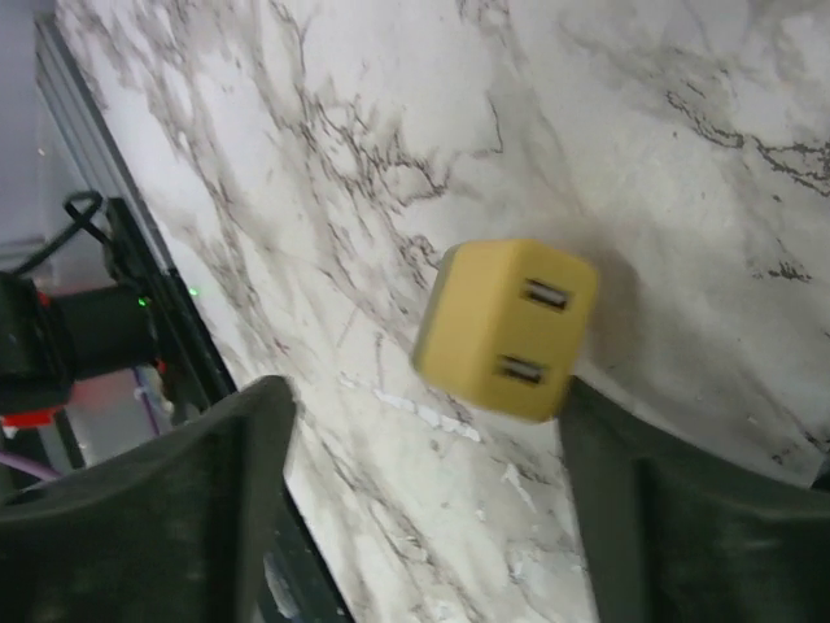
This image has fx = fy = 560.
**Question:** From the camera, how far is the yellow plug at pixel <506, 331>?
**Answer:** 12.4 centimeters

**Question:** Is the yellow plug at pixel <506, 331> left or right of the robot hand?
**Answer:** right

